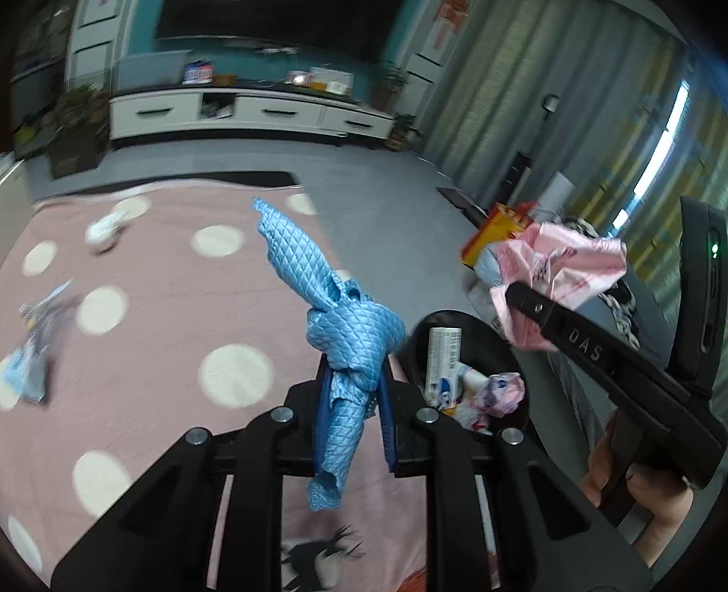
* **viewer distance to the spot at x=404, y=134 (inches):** 89.0
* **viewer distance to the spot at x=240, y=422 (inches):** 8.8
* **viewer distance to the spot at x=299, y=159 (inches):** 62.5
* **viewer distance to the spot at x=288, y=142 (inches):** 68.2
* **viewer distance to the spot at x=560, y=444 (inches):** 23.6
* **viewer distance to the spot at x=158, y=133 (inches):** 49.3
